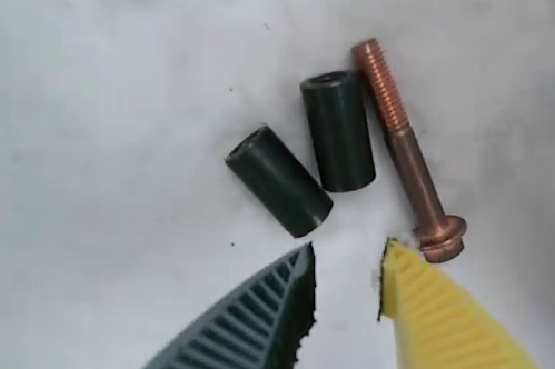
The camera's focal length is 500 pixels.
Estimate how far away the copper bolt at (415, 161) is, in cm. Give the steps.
Physical size ≈ 7.8 cm
Edges: (372, 39), (450, 259)
Apparent size = √((450 - 372)² + (259 - 39)²) = 233 px
Distance from the camera = focal length · physical size / apparent size = 500 · 7.8 / 233 = 16.7 cm
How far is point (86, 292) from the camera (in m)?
0.194
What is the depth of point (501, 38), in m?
0.156
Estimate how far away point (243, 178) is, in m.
0.162
